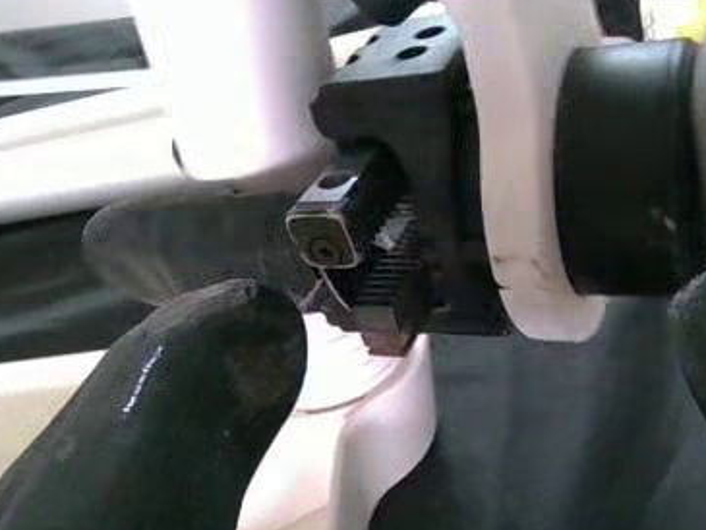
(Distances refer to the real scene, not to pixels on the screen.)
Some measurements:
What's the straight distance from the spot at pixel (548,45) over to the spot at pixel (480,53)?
Roughly 1.2 centimetres in a straight line.
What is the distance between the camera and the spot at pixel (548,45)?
11.8 centimetres from the camera.
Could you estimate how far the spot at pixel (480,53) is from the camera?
Maybe 11.4 centimetres.
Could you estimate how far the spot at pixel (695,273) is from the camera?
Close to 11.4 centimetres.
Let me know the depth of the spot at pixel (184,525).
Depth: 7.0 centimetres.
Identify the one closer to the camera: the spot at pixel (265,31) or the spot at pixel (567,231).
Going with the spot at pixel (567,231).
